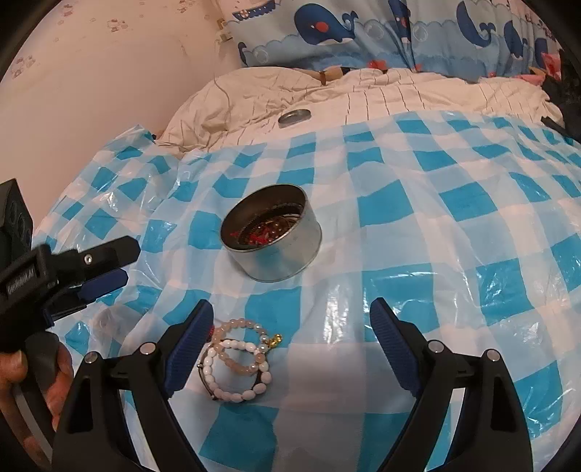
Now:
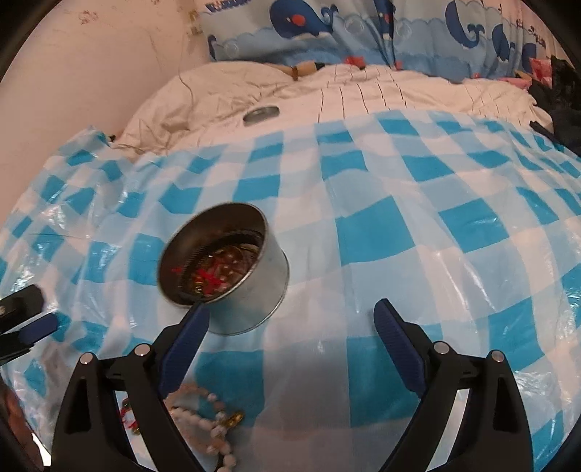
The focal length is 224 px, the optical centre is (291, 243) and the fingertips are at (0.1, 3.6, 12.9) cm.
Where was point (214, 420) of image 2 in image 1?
[258, 342]
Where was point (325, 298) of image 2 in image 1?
[347, 249]
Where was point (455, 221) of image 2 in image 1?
[452, 199]
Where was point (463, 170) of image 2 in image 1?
[464, 161]
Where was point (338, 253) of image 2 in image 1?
[358, 220]
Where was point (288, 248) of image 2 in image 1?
[321, 219]
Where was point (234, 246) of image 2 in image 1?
[280, 216]
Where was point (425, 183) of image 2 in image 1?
[431, 172]
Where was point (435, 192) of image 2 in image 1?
[438, 179]
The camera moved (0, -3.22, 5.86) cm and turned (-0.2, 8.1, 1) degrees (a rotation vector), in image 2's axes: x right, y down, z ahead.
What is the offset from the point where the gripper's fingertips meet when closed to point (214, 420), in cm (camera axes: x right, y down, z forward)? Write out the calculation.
Same point in image 1: (258, 342)
Lens distortion: too large to triangulate
Depth by eye ≈ 10.5 cm
Right of the camera ≈ -5.0 cm
Down from the camera ≈ 11.5 cm
Offset = (right, down, depth) − fingertips = (-5.0, 11.5, 10.5) − (0.1, 3.6, 12.9) = (-5.1, 7.9, -2.4) cm
Would closing now pinch that exact spot? no
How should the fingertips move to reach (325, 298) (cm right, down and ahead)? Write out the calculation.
Same point in image 1: (347, 249)
Lens distortion: small
Corrected for the turn = (347, 249) rotated by (0.2, -8.1, -1) degrees = (314, 247)
Parallax in y = 247 − 298 = -51 px
Pixels from centre = 247 − 243 = 4 px
Depth = (focal length × move down − pixels from centre × move ahead) / parallax = (224 × (-3.22) − 4 × 5.86) / (-51) = (-721.28 − 23.44) / (-51) = -744.72 / (-51) = 14.6 cm
Right of the camera = (x − centre x) × depth / focal length = (325 − 291) × 14.6 / 224 = 2.2 cm
Down from the camera = (y − centre y) × depth / focal length = (298 − 243) × 14.6 / 224 = 3.6 cm
Offset = (right, down, depth) − fingertips = (2.2, 3.6, 14.6) − (0.1, 3.6, 12.9) = (2.1, 0.0, 1.7) cm
Would closing now pinch that exact spot? no
